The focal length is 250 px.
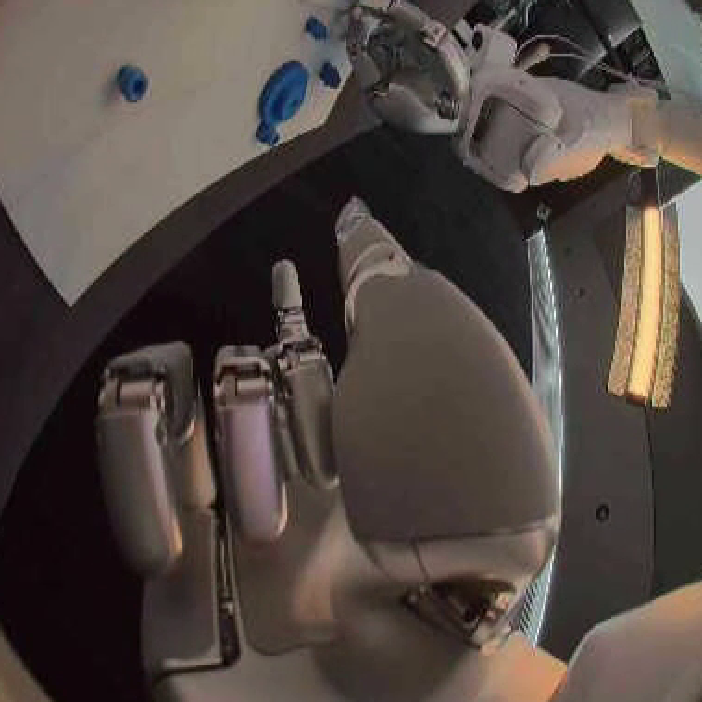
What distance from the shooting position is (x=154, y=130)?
106 millimetres

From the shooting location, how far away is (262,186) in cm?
34.0

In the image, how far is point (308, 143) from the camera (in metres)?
0.359

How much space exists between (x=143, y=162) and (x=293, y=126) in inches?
8.55

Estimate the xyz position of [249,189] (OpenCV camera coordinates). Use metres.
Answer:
(-0.148, -0.184, 0.311)

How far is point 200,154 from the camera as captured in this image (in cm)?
16.9

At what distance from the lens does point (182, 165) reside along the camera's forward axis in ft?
0.517

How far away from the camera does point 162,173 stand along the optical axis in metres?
0.142

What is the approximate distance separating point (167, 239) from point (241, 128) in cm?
12.9

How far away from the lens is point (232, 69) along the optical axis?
123mm

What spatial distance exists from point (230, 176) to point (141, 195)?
5.22 inches

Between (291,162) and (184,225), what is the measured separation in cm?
21.1

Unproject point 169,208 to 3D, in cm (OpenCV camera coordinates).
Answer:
(-17.0, -10.2, 18.0)

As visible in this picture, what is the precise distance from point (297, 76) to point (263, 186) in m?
0.190

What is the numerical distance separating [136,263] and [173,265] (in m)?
0.073

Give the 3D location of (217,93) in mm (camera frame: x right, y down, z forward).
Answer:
(-102, -152, 131)

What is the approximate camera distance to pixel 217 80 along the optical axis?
121mm

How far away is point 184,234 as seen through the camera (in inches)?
9.78
